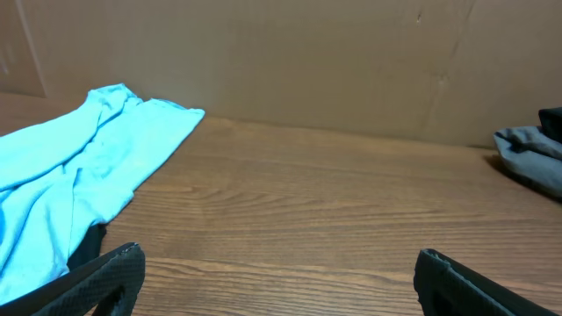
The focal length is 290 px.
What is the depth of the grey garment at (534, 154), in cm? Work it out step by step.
True span ≈ 8.6 cm
Edges: (521, 175), (546, 136)
Span in the image = sqrt((546 - 521)^2 + (175 - 136)^2) = 46 px
Depth = focal length * true span / span in the image = 290 * 8.6 / 46 = 54.2 cm
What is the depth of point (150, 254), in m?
0.290
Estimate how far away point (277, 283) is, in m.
0.282
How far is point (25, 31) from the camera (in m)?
0.510
